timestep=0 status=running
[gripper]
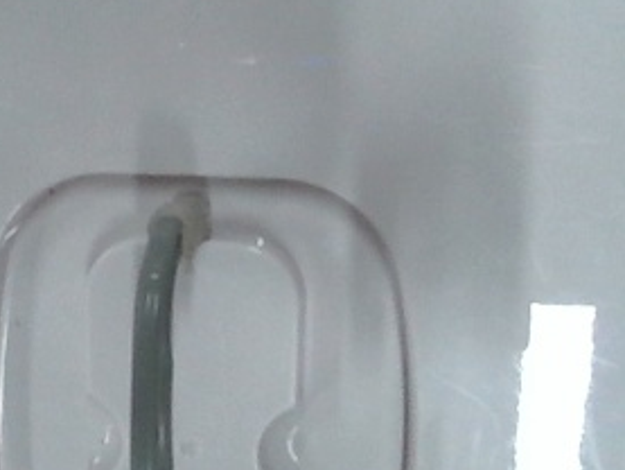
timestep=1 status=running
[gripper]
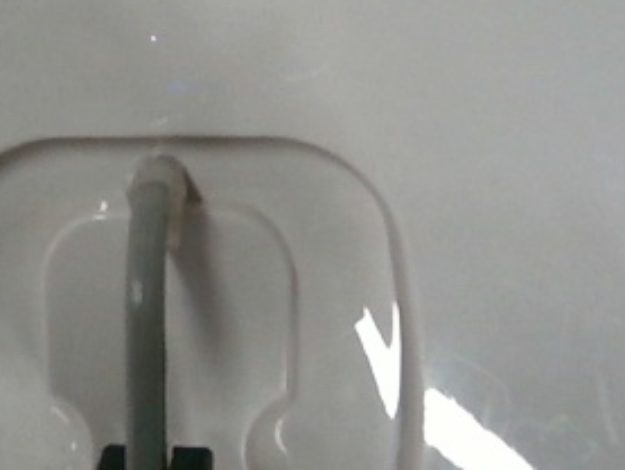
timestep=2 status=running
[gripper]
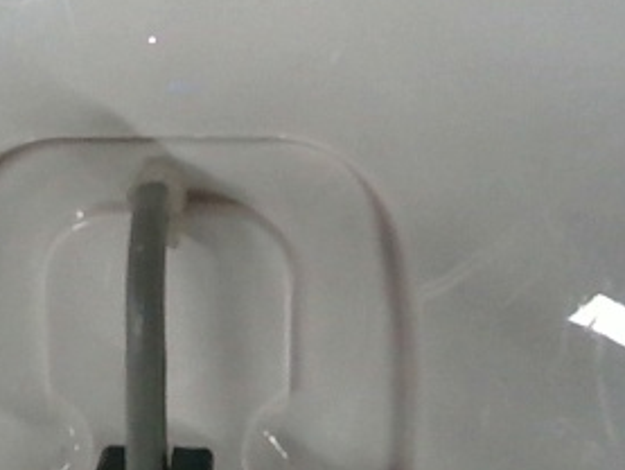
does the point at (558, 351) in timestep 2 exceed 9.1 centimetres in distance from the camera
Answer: Yep
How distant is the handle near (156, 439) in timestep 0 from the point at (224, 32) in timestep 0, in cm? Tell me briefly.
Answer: That's roughly 8 centimetres.
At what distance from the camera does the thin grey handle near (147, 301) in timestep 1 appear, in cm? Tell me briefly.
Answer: The depth is 14 centimetres.
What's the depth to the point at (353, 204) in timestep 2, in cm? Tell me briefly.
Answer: I'd estimate 16 centimetres.
